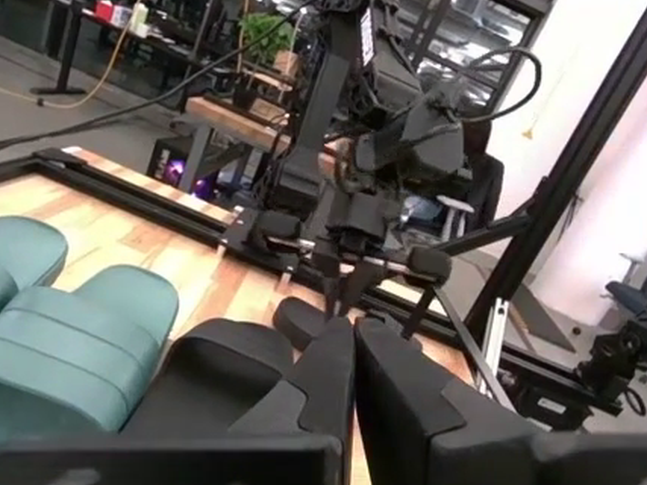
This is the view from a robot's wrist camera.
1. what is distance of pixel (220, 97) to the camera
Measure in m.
I'd estimate 2.190 meters.
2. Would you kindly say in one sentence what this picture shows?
The picture shows a robot workspace with teal and black slide sandals on a light wooden tabletop, seen from just behind a dark gripper.
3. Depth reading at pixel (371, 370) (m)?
Approximately 0.085 meters.
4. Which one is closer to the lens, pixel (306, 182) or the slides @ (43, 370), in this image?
The slides @ (43, 370) is closer to the camera.
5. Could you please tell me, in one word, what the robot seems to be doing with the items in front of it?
Sorting
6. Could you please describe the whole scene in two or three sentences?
A black gripper reaches over a light wooden tabletop edged with a black frame, where teal slides and black slides are lying. Across the table stands a black robot arm with cables running along it. Behind it is an indoor workspace with other tables, a green plant, a white wall and dark-framed windows.
